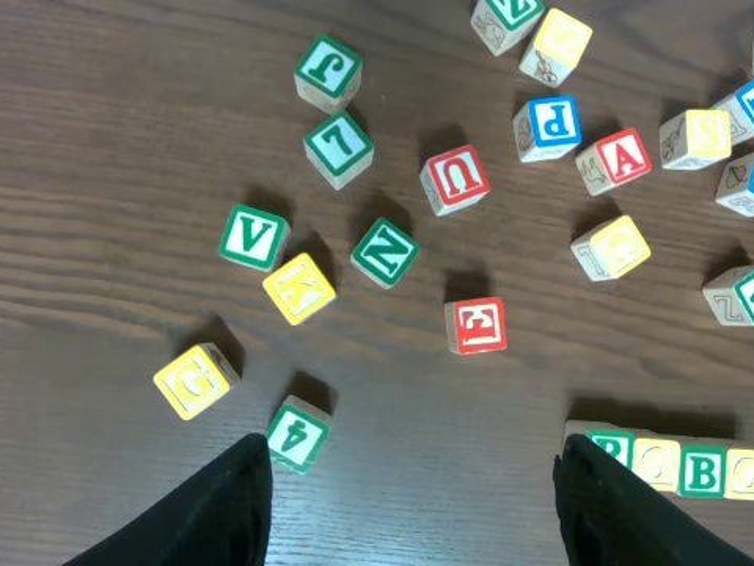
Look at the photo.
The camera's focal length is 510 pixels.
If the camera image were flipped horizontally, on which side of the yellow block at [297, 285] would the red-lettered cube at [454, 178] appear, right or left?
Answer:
left
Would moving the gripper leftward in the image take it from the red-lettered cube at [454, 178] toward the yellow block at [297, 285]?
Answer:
yes
